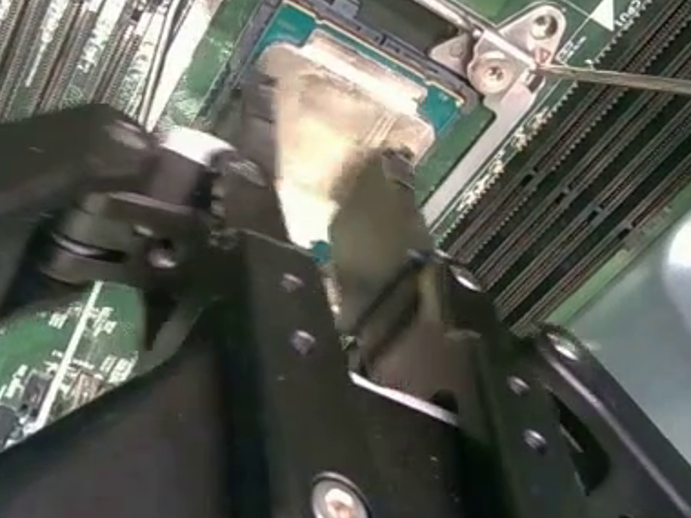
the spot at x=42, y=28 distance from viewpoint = 5.6 inches
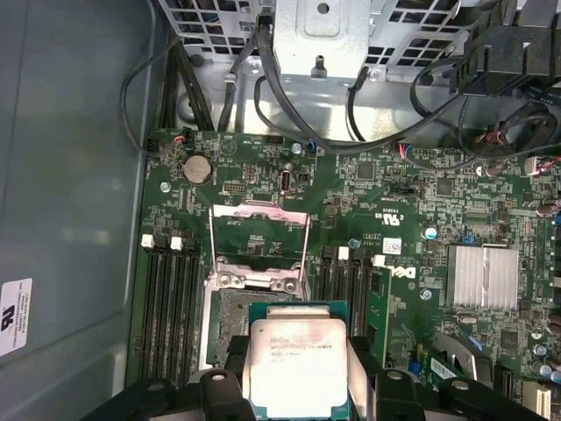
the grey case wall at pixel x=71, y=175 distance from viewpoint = 6.9 inches
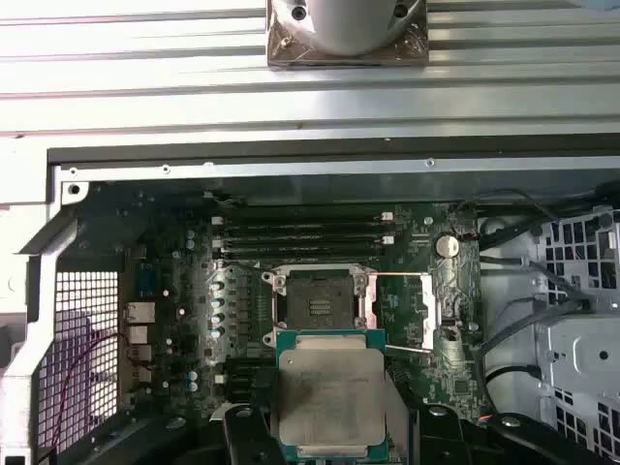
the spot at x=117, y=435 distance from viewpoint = 11.1 inches
